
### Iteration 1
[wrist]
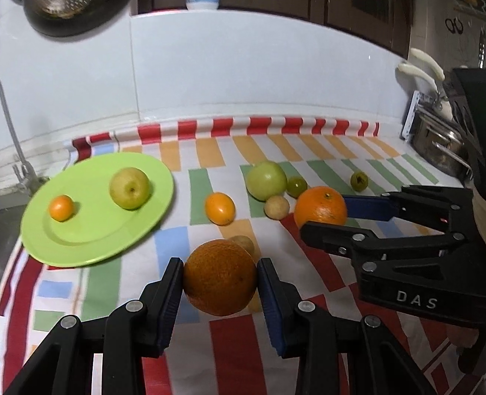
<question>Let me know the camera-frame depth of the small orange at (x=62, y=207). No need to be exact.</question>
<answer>Approximately 21 cm.</answer>
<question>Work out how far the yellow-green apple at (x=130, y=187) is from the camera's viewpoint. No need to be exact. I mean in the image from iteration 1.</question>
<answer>Approximately 23 cm.</answer>

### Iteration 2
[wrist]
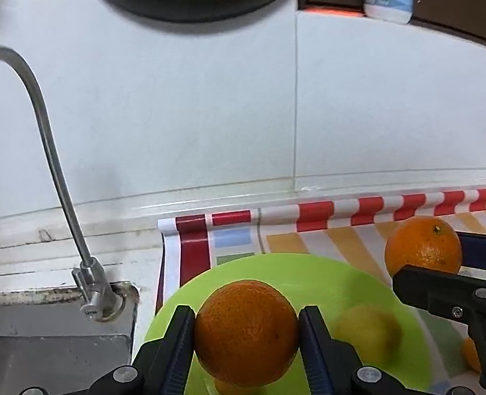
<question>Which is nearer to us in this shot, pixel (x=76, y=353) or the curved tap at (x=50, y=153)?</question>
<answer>The curved tap at (x=50, y=153).</answer>
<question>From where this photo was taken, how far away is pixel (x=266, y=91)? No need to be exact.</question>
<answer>Approximately 32 cm.</answer>
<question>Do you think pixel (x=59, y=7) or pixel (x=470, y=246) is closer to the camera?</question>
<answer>Pixel (x=470, y=246).</answer>

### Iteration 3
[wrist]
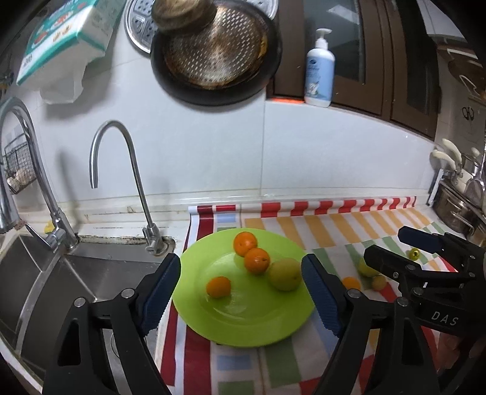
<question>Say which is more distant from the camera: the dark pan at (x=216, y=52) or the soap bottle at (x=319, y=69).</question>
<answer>The soap bottle.</answer>

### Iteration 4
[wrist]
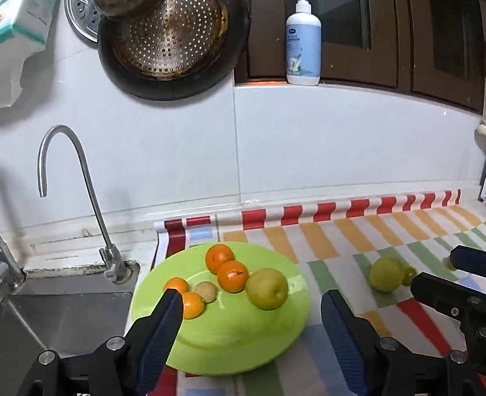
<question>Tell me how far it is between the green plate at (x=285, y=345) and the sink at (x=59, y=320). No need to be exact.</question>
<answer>Approximately 34 cm.</answer>
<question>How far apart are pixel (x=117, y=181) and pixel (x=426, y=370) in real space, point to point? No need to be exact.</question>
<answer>Approximately 47 cm.</answer>

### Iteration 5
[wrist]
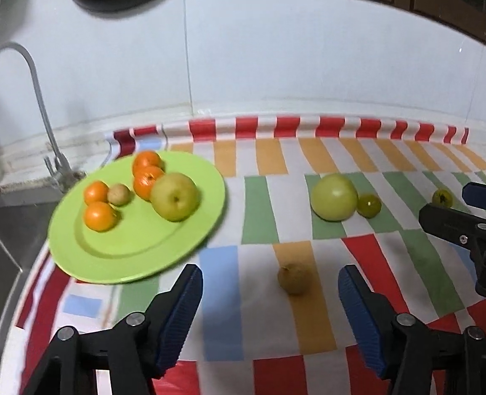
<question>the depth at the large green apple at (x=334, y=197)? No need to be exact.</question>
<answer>Approximately 24 cm.</answer>
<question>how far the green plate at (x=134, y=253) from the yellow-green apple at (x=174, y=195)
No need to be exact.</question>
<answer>Approximately 7 cm.</answer>
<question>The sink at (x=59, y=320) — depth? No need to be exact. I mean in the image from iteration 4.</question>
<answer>Approximately 29 cm.</answer>
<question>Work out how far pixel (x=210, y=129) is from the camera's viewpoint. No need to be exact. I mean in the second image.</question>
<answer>Approximately 33 cm.</answer>
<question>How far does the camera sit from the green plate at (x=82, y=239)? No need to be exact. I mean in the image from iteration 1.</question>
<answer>Approximately 21 cm.</answer>
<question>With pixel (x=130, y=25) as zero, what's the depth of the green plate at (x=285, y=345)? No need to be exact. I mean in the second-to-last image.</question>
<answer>Approximately -5 cm.</answer>
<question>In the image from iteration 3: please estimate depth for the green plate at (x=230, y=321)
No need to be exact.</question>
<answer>Approximately 21 cm.</answer>
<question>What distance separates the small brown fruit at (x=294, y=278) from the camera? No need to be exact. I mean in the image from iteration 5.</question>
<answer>Approximately 19 cm.</answer>
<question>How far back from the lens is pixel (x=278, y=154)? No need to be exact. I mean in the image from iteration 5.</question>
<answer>Approximately 38 cm.</answer>
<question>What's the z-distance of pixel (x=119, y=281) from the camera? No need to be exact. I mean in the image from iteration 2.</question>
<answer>Approximately 32 cm.</answer>
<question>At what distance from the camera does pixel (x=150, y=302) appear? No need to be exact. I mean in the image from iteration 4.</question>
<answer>Approximately 29 cm.</answer>
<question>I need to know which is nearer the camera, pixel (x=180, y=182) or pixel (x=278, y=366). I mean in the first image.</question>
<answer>Pixel (x=278, y=366).</answer>
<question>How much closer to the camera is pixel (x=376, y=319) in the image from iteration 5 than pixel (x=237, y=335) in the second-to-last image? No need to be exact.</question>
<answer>18 cm.</answer>
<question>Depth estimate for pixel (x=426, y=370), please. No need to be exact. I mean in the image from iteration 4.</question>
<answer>Approximately 5 cm.</answer>
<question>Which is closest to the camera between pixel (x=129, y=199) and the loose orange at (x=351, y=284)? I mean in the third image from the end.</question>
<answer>The loose orange at (x=351, y=284).</answer>
